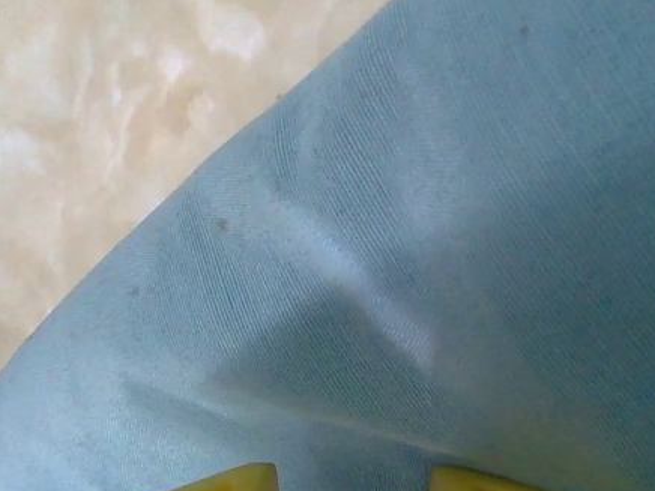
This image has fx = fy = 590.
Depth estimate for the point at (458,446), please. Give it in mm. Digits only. 77
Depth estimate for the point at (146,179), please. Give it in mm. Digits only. 111
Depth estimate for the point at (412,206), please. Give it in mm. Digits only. 72
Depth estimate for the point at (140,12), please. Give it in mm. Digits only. 102
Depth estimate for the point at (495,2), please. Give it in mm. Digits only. 65
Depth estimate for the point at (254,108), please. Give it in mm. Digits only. 92
